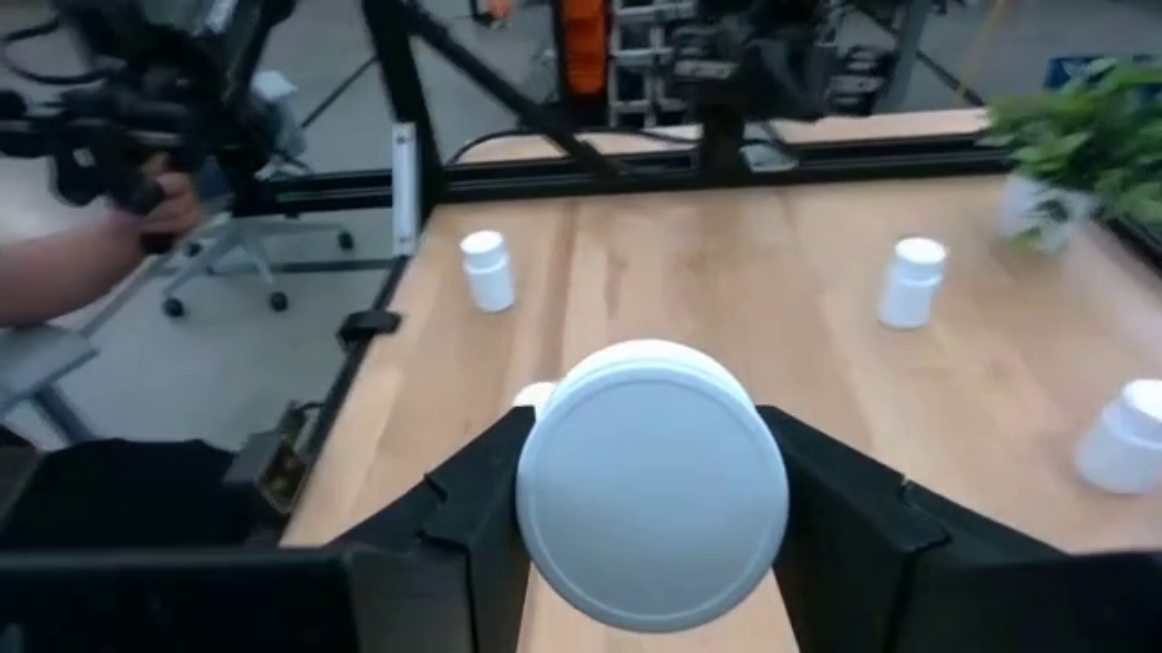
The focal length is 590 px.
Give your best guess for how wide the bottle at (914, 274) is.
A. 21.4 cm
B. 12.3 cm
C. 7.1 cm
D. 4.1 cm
D
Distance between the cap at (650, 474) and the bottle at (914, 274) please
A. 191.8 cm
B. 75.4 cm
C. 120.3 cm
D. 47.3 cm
D
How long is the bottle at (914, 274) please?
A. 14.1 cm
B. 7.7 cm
B
